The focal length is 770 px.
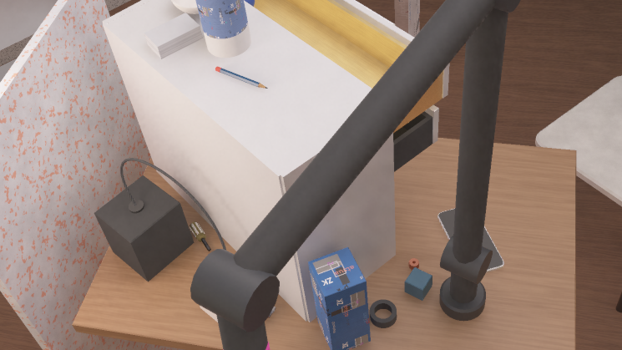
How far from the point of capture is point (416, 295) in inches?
55.44

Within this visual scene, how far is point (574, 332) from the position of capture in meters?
1.341

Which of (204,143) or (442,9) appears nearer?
(442,9)

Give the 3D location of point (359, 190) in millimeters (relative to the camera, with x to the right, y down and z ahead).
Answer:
(79, 26, 1263)

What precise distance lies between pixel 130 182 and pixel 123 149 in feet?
0.311

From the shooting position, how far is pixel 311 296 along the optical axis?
135.2 centimetres

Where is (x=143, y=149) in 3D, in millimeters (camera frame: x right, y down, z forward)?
(-404, -60, 1860)

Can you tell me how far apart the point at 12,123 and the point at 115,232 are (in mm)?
268

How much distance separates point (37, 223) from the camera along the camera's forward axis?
1445mm

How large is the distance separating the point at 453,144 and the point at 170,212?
0.622m

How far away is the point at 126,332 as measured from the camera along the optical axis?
4.676 ft

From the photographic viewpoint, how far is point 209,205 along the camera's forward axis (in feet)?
4.894

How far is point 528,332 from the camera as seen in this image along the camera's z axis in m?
1.348

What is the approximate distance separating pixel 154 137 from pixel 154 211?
17.7 centimetres

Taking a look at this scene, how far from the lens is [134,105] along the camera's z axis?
1.524 metres

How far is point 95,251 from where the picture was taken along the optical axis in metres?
1.678

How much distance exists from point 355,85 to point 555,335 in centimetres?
56.1

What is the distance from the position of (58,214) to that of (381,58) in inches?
27.41

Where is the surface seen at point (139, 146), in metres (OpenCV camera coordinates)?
(-0.408, -0.068, 1.840)
